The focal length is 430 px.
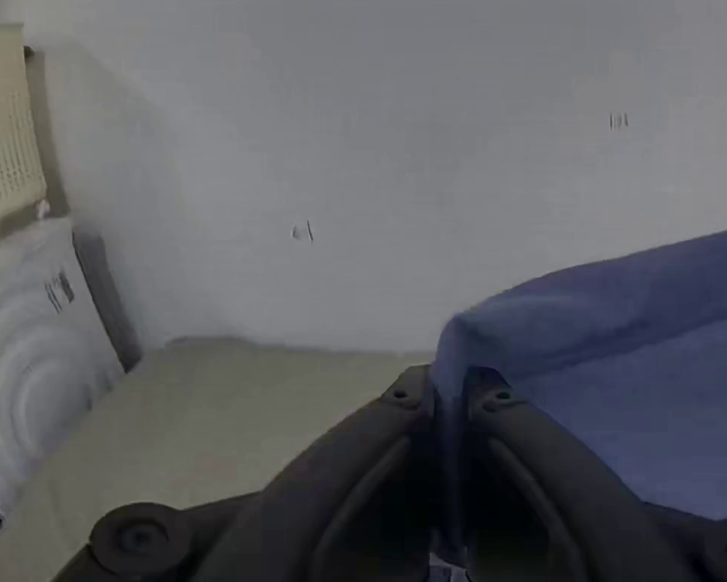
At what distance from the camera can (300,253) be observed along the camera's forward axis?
91.5cm

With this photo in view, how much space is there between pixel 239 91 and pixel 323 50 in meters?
0.197

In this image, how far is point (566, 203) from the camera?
731 millimetres

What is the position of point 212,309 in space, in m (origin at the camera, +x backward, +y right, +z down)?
(-1.059, -0.385, 0.059)

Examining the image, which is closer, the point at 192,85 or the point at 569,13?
the point at 569,13

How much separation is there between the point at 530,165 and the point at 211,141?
65.7 centimetres

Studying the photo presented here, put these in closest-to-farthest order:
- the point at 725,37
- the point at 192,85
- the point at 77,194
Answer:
1. the point at 725,37
2. the point at 192,85
3. the point at 77,194

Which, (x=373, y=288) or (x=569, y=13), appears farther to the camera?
(x=373, y=288)

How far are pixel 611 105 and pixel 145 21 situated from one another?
99.3cm

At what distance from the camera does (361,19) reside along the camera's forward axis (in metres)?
0.653

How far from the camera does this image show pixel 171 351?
99.2cm

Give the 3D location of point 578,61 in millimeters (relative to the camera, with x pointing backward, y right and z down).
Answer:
(-596, 371, -397)

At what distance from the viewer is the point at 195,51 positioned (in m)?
0.751

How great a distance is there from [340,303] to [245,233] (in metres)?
0.260

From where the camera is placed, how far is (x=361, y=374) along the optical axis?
88.9 centimetres

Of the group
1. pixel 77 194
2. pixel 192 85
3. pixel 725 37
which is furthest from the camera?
pixel 77 194

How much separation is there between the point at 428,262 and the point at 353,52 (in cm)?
43.7

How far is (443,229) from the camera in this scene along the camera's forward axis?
2.669 ft

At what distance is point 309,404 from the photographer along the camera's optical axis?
2.685 ft

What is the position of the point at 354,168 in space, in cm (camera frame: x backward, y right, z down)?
(-79.6, -2.1, -23.2)

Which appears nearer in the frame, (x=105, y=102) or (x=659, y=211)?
(x=659, y=211)

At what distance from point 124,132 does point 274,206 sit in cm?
43.3

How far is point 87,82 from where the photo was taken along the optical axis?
33.30 inches
